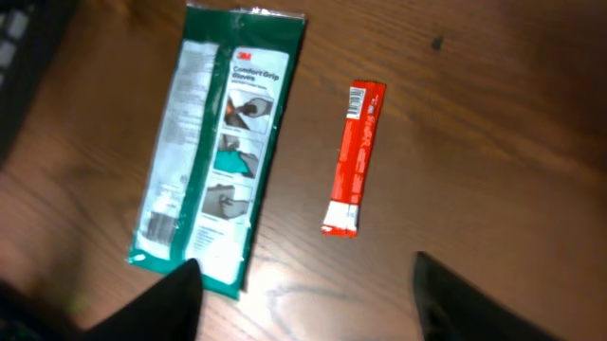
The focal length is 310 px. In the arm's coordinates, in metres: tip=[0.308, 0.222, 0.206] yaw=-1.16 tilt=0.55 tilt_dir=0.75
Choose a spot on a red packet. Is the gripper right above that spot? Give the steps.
Red packet: at (340, 224)
Going straight down, the gripper lands at: (346, 223)
Error right in the picture: about -0.006 m
Error up in the picture: about -0.001 m
Picture right, in the arm's axes = (cos(yaw), sin(yaw)) = (cos(-1.16), sin(-1.16)) = (0.399, -0.917)
Picture up, in the arm's axes = (-sin(yaw), cos(yaw)) = (0.917, 0.399)
Move = error right * picture right + error up * picture up = -0.006 * (0.399, -0.917) + (-0.001) * (0.917, 0.399) = (-0.003, 0.005) m
Goal = tip + move = (0.308, 0.222) + (-0.003, 0.005) = (0.305, 0.227) m
Distance to move = sqrt((-0.003)^2 + 0.005^2) = 0.006 m
Lined up (within 0.02 m)? 0.006 < 0.02, so yes
